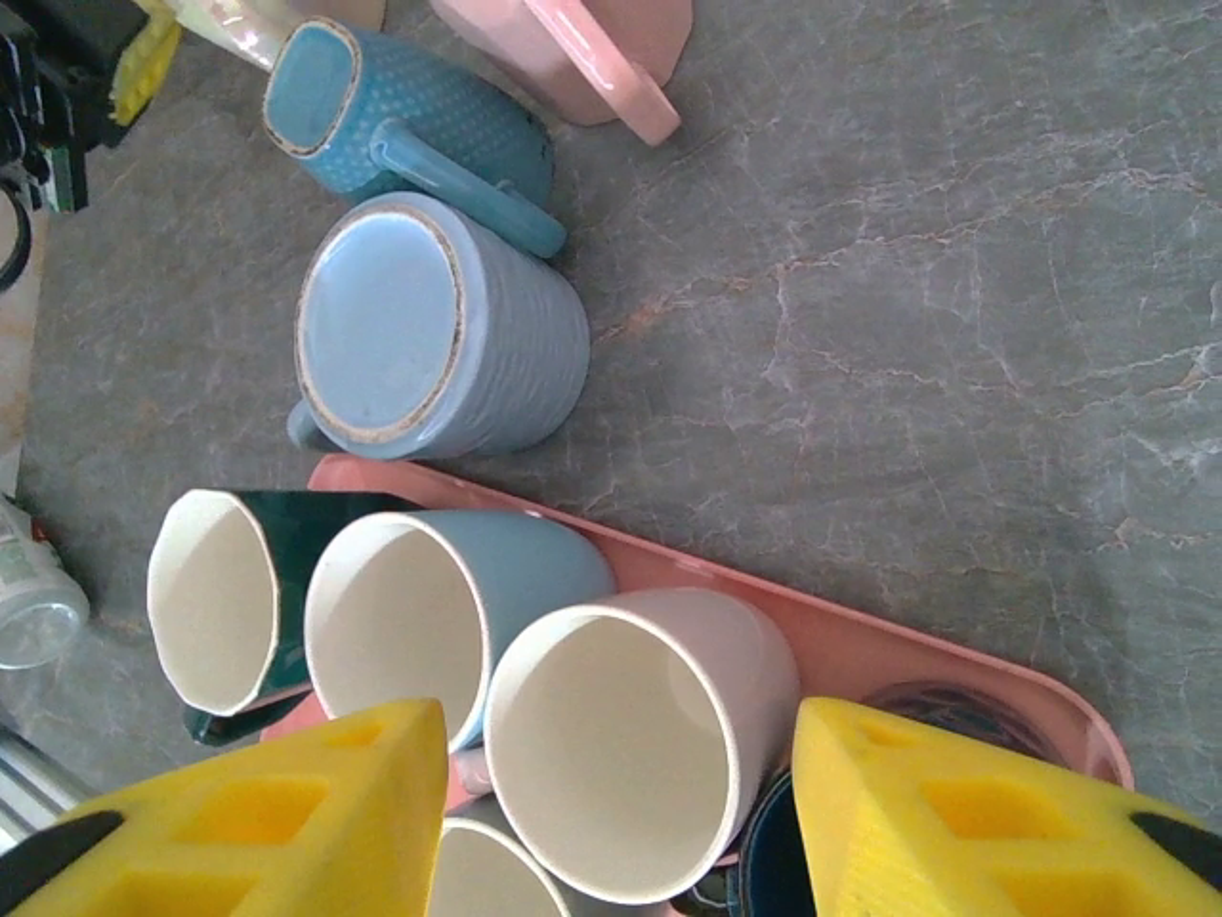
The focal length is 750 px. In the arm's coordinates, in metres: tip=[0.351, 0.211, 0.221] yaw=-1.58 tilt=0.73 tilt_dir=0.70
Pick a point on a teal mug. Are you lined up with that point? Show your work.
Teal mug: at (411, 115)
Going straight down, the gripper lands at: (904, 587)
Error right in the picture ~ -0.156 m
Error up in the picture ~ 0.177 m
Picture right, in the arm's axes = (cos(yaw), sin(yaw)) = (cos(-1.58), sin(-1.58)) = (-0.009, -1.000)
Picture up, in the arm's axes = (-sin(yaw), cos(yaw)) = (1.000, -0.009)
Move = error right * picture right + error up * picture up = -0.156 * (-0.009, -1.000) + 0.177 * (1.000, -0.009) = (0.178, 0.154) m
Target = tip + move = (0.351, 0.211) + (0.178, 0.154) = (0.529, 0.365) m
Distance to move = sqrt(0.178**2 + 0.154**2) = 0.235 m
Lined up (within 0.02 m)? 0.235 >= 0.02, so no
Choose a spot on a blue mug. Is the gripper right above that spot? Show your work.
Blue mug: at (430, 325)
Going straight down, the gripper lands at: (904, 587)
Error right in the picture ~ -0.145 m
Error up in the picture ~ 0.095 m
Picture right, in the arm's axes = (cos(yaw), sin(yaw)) = (cos(-1.58), sin(-1.58)) = (-0.009, -1.000)
Picture up, in the arm's axes = (-sin(yaw), cos(yaw)) = (1.000, -0.009)
Move = error right * picture right + error up * picture up = -0.145 * (-0.009, -1.000) + 0.095 * (1.000, -0.009) = (0.096, 0.144) m
Target = tip + move = (0.351, 0.211) + (0.096, 0.144) = (0.447, 0.355) m
Distance to move = sqrt(0.096**2 + 0.144**2) = 0.173 m
Lined up (within 0.02 m)? 0.173 >= 0.02, so no
